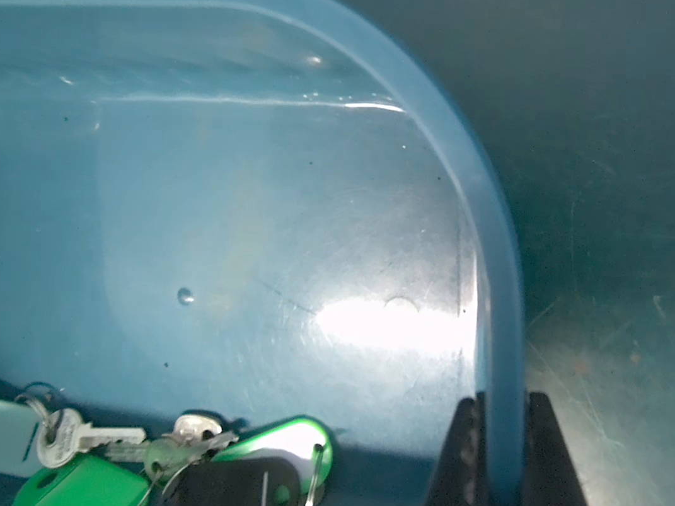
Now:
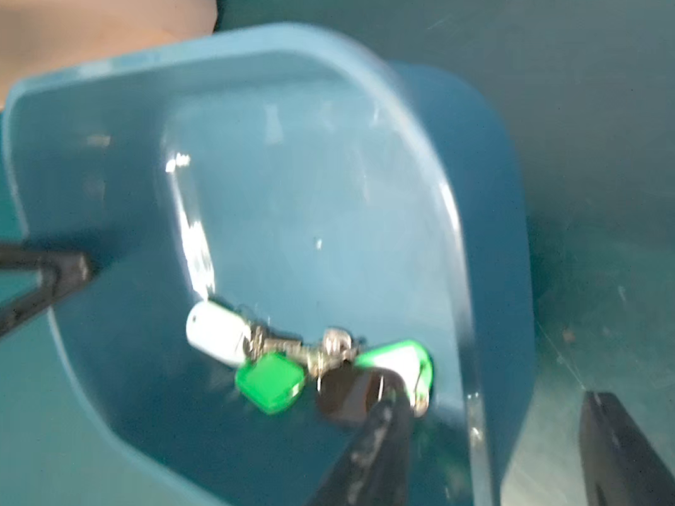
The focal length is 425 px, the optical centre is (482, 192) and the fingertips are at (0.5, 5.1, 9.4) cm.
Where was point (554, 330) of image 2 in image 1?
[559, 360]
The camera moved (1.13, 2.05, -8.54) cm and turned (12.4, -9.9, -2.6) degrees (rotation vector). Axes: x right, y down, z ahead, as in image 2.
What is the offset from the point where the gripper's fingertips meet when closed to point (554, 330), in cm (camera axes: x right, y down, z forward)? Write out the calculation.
Match in image 1: (559, 360)
Lens distortion: small
With the camera's turn undone = (559, 360) rotated by (-12.4, 9.9, 2.6) degrees = (642, 497)
Shift in y = 497 - 330 = 167 px
Pixels from centre = 497 - 192 = 305 px
Depth = (focal length * move down - pixels from centre * move ahead) / shift = (425 * 2.05 - 305 * (-8.54)) / 167 = (871.25 - (-2604.7)) / 167 = 3475.95 / 167 = 20.8 cm
Right of the camera ~ 3.5 cm
Down from the camera ~ 6.3 cm
From the fingertips = (right, down, depth) - fingertips = (3.5, 6.3, 20.8) - (0.5, 5.1, 9.4) = (3.0, 1.2, 11.4) cm
Between the fingers? no
